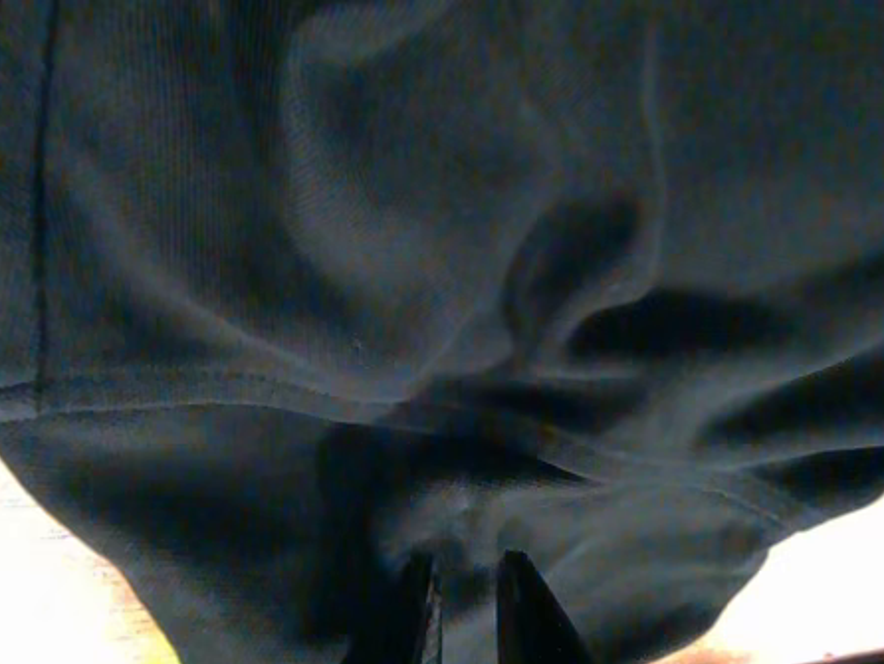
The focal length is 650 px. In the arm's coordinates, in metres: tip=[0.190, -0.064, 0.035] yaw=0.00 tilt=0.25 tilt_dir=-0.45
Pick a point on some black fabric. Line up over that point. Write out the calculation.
Black fabric: pixel (555, 278)
Spot straight below the gripper: (419, 396)
Gap right in the image: about 0.028 m
Gap up in the image: about 0.025 m
Image right, in the arm's axes = (cos(yaw), sin(yaw)) = (cos(0.00), sin(0.00)) = (1.000, 0.000)
Image up, in the arm's axes = (-sin(yaw), cos(yaw)) = (0.000, 1.000)
Move = gap right * image right + gap up * image up = 0.028 * (1.000, 0.000) + 0.025 * (0.000, 1.000) = (0.028, 0.025) m
Target = tip + move = (0.190, -0.064) + (0.028, 0.025) = (0.218, -0.039) m
Distance to move = sqrt(0.028^2 + 0.025^2) = 0.038 m
Lined up to begin with (within 0.02 m)? 0.038 >= 0.02, so no
